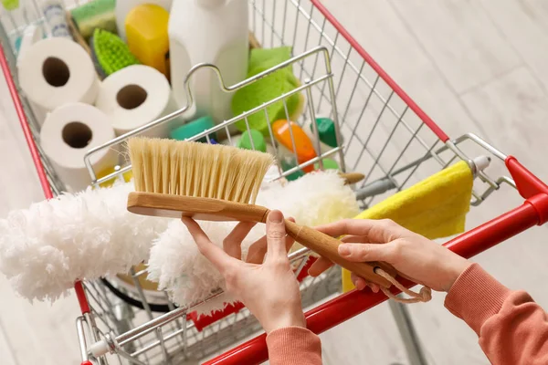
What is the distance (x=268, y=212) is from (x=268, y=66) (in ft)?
1.57

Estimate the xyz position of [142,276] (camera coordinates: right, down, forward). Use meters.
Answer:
(-0.20, 0.14, 0.79)

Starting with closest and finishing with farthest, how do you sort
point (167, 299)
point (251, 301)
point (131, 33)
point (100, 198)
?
point (251, 301), point (100, 198), point (167, 299), point (131, 33)

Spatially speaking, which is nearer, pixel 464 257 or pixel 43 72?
pixel 464 257

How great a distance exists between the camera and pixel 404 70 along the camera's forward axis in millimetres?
1319

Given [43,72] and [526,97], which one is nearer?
[43,72]

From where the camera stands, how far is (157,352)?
85 centimetres

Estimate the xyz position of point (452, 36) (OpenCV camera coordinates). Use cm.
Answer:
(48, -39, 137)

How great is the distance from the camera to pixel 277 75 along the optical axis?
2.84 ft

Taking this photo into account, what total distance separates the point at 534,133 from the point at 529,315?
913 millimetres

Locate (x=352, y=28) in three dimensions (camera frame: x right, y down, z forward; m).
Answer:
(0.21, -0.42, 1.38)

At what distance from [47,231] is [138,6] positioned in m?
0.53

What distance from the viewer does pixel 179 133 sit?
0.85 metres

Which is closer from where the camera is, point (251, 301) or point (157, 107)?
point (251, 301)

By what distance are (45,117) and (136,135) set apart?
0.19 meters

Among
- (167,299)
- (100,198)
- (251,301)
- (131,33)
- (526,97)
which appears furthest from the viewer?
(526,97)

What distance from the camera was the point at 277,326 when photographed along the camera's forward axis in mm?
432

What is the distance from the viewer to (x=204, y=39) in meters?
0.78

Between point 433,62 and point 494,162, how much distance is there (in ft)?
1.07

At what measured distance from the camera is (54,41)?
0.82m

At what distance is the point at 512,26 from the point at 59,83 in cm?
116

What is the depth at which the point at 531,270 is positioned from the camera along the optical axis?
1065mm

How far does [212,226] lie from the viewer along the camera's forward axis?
0.54 meters
